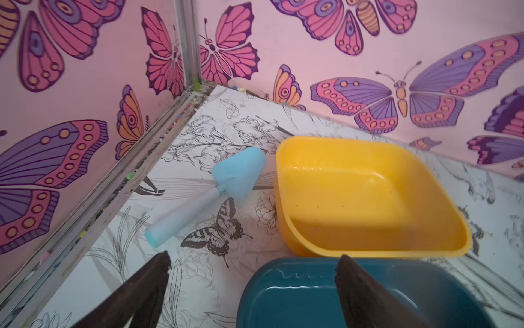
In order to align with the yellow tray near <363, 202>, should the arm translate left or right? -> right
What's the z-distance of the dark blue tray near <290, 296> from the camera? -> 8.4 inches
Relative to the gripper's current aim, how far over and up or down is the dark blue tray near <290, 296>? -> right: 1.7 inches and down: 5.4 inches
Approach-axis distance from fingertips to the yellow tray near <363, 202>, please. -> 7.0 inches
